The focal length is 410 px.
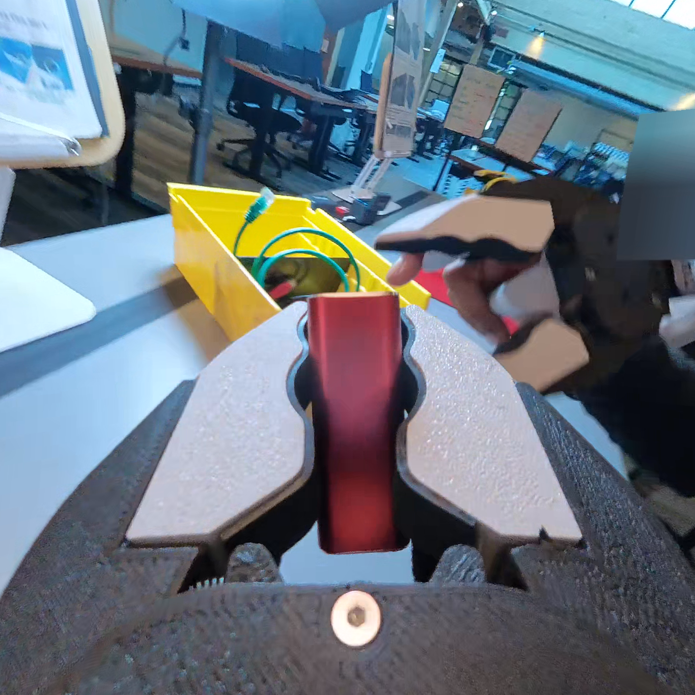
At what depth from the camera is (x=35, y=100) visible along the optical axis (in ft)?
1.070

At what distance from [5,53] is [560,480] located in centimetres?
44.4

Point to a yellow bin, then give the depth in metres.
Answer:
[209, 267], 0.460 metres

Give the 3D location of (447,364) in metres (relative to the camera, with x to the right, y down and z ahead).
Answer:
(0.024, 0.004, 0.098)

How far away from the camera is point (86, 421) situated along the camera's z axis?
1.086 feet

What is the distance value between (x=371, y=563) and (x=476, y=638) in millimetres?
291

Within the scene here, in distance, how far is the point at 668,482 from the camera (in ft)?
1.127

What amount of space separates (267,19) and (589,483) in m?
0.782

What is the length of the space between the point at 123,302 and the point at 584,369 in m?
0.453

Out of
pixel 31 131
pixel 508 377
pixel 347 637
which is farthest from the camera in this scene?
pixel 31 131

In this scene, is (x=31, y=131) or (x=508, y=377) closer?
(x=508, y=377)

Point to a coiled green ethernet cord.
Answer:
(309, 243)

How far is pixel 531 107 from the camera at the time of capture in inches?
86.11

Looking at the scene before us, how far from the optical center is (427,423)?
83 mm

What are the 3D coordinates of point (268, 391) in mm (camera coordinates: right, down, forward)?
(-17, 10, 92)

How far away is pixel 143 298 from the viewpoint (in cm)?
47.8

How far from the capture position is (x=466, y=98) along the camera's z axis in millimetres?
2187

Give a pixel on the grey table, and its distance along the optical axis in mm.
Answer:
(29,457), 294 mm

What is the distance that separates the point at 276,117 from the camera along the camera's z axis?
351.8 cm

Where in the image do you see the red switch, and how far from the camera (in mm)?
(354, 420), 100 mm
